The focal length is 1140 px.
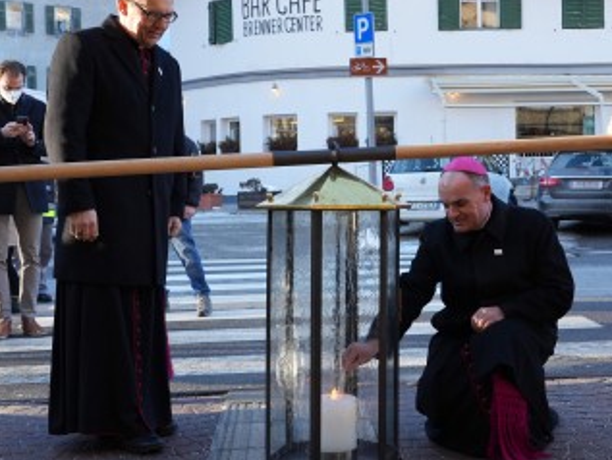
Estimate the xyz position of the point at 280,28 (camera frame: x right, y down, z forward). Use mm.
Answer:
(-780, -6334, 35955)

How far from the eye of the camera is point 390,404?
449 centimetres

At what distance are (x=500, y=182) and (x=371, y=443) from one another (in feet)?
33.5

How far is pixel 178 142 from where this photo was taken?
17.7 ft

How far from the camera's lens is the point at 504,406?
4635 mm

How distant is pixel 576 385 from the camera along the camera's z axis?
6.19 m

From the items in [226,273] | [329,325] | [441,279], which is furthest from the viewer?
[226,273]

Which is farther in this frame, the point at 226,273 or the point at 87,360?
the point at 226,273

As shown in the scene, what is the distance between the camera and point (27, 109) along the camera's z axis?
30.0 ft

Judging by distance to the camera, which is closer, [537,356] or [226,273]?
[537,356]

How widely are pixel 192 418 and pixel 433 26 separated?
2992 cm

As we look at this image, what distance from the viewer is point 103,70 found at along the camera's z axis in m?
4.99

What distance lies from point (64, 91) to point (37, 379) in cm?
286

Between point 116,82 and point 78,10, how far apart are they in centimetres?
5841

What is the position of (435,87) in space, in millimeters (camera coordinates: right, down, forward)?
(3888, -4269, 34150)

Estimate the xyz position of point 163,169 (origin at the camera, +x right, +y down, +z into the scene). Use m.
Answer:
(-0.54, -0.23, 4.38)

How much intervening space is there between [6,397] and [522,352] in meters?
3.31

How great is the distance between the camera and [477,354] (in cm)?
472

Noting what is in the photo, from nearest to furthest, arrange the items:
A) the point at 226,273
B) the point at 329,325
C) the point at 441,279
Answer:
the point at 329,325, the point at 441,279, the point at 226,273

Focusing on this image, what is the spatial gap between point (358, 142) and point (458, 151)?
102 ft

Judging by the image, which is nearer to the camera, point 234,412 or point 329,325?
point 329,325

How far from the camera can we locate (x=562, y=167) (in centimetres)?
1929

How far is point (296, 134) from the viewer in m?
35.9
